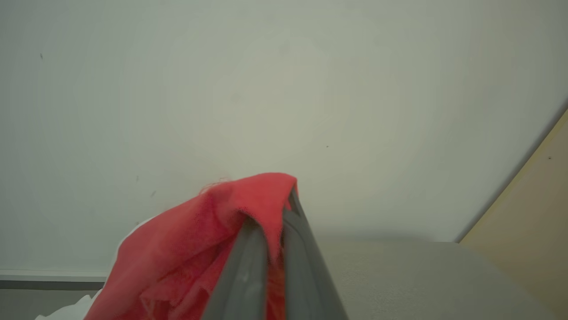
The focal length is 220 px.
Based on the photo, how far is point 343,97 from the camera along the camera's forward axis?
441 millimetres

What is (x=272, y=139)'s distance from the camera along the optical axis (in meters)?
0.459

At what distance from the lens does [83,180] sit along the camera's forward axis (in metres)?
0.422

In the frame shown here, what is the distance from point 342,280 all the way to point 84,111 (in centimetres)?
54.9

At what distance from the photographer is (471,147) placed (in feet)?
1.911

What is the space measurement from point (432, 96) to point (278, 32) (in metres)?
0.368

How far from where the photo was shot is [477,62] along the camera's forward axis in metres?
0.451

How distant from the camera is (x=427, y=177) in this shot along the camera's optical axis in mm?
606

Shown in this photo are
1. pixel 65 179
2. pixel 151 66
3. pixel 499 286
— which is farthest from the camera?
pixel 499 286

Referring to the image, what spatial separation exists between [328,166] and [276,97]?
8.11 inches

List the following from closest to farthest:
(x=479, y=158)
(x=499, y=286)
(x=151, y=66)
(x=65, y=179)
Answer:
(x=151, y=66)
(x=65, y=179)
(x=499, y=286)
(x=479, y=158)

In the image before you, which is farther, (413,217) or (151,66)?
(413,217)

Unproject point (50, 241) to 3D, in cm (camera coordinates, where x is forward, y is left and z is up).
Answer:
(47.6, 55.6, -15.2)

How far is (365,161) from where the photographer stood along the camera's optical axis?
1.757 ft

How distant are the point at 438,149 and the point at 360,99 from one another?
11.25 inches

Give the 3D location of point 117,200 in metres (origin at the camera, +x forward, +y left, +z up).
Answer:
(0.460, 0.366, -0.051)

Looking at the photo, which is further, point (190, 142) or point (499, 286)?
point (499, 286)

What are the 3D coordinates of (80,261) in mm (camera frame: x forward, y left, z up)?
(518, 517, -213)

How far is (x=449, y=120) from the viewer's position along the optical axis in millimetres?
518

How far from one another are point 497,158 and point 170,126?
0.895 m

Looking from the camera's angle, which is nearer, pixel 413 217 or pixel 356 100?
pixel 356 100

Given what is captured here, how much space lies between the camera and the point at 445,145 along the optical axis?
0.558 m

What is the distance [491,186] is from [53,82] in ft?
3.773
